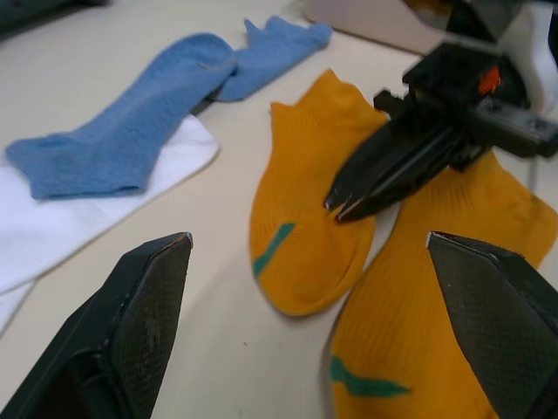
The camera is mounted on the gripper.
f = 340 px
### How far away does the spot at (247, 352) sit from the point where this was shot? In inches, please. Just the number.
6.3

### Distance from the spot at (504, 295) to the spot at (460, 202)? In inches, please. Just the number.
6.6

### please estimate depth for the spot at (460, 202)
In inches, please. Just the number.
8.6

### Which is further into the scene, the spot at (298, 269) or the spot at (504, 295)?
spot at (298, 269)

